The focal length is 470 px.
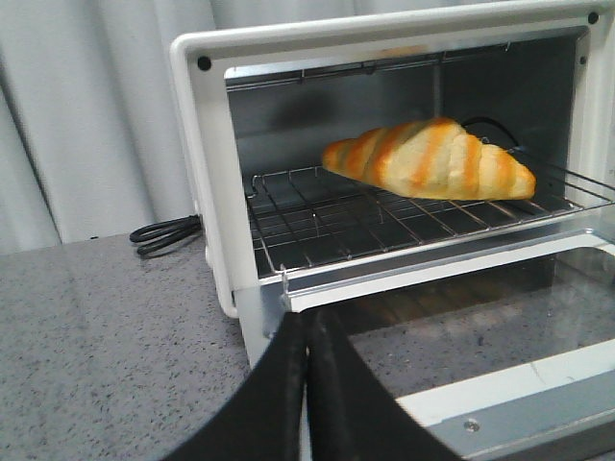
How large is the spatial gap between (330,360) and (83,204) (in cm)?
55.3

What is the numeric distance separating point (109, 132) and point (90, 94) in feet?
0.147

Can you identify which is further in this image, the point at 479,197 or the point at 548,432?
the point at 479,197

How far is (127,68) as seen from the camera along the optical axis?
21.02 inches

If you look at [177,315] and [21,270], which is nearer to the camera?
[177,315]

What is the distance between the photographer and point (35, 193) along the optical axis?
0.558 metres

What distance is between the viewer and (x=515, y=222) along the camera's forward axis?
0.381m

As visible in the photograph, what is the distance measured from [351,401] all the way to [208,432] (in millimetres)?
22

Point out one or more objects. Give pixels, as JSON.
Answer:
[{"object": "black power cord", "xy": [165, 233]}]

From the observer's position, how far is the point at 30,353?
366 millimetres

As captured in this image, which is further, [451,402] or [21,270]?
[21,270]

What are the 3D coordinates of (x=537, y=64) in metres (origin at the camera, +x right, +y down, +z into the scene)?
(0.183, -0.117, 0.382)

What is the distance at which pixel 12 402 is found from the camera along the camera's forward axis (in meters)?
0.313

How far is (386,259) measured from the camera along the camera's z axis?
1.154 feet

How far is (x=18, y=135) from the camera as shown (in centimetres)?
53.2

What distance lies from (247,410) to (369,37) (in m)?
0.261

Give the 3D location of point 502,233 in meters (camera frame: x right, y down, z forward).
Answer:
(0.149, 0.017, 0.366)

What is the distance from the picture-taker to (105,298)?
1.427 feet
